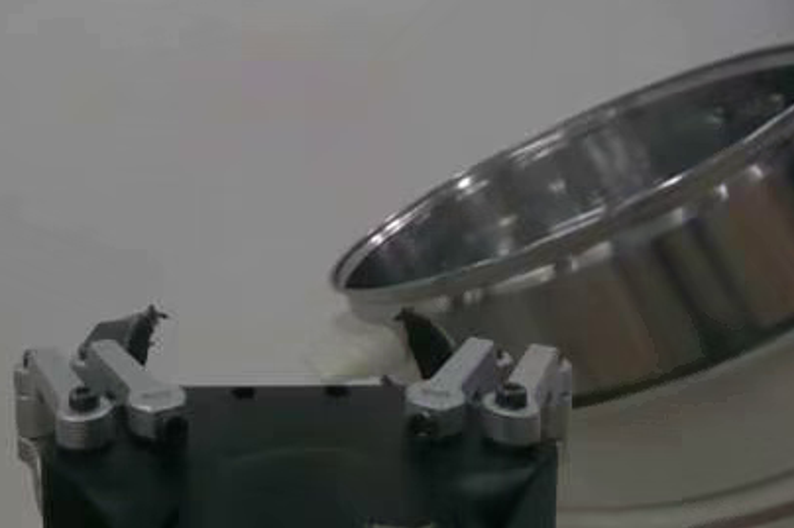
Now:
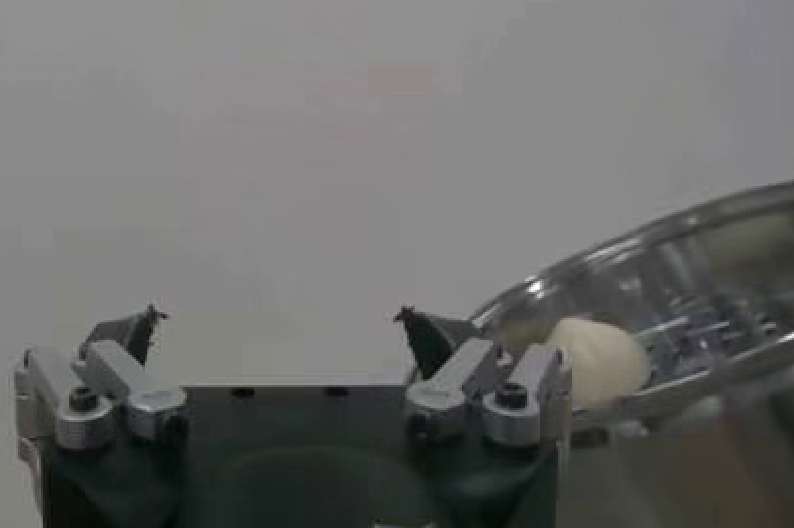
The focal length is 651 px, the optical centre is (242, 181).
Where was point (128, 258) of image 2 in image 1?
[69, 174]
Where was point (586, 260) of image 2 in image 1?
[513, 155]
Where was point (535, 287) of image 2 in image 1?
[465, 183]
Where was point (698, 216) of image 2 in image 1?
[617, 108]
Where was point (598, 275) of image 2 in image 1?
[524, 170]
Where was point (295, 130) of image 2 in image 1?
[236, 43]
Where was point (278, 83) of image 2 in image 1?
out of view
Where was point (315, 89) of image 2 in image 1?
[255, 1]
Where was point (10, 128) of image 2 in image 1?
out of view
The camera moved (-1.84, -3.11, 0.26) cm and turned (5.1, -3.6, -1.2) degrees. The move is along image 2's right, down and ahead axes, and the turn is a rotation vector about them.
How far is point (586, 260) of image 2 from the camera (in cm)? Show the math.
Same point in image 1: (513, 155)
Lens distortion: small
With the camera's turn undone = (513, 155) rotated by (-5.1, 3.6, 1.2) degrees = (562, 219)
Parallax in y = 219 - 260 = -41 px
Pixels from centre = 219 - 181 = 38 px
Depth = (focal length * move down - pixels from centre * move ahead) / parallax = (651 * (-3.11) - 38 * 0.26) / (-41) = (-2024.61 - 9.88) / (-41) = -2034.49 / (-41) = 49.6 cm
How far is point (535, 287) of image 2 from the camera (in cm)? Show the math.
Same point in image 1: (465, 183)
Lens distortion: small
With the camera's turn undone = (465, 183) rotated by (-5.1, 3.6, 1.2) degrees = (512, 247)
Parallax in y = 247 - 287 = -40 px
Pixels from centre = 247 - 181 = 66 px
Depth = (focal length * move down - pixels from centre * move ahead) / parallax = (651 * (-3.11) - 66 * 0.26) / (-40) = (-2024.61 - 17.16) / (-40) = -2041.77 / (-40) = 51.0 cm
